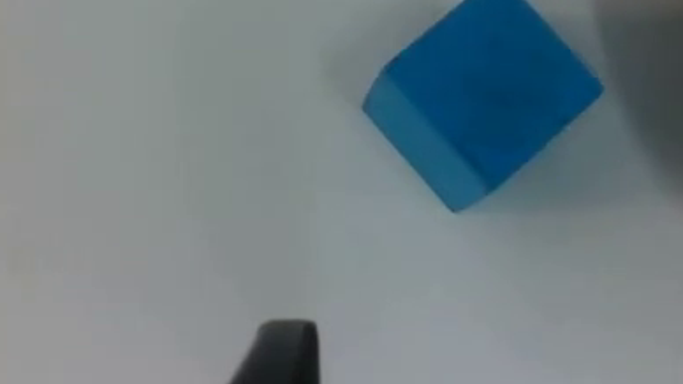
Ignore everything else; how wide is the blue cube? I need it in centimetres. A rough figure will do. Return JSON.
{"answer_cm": 6}

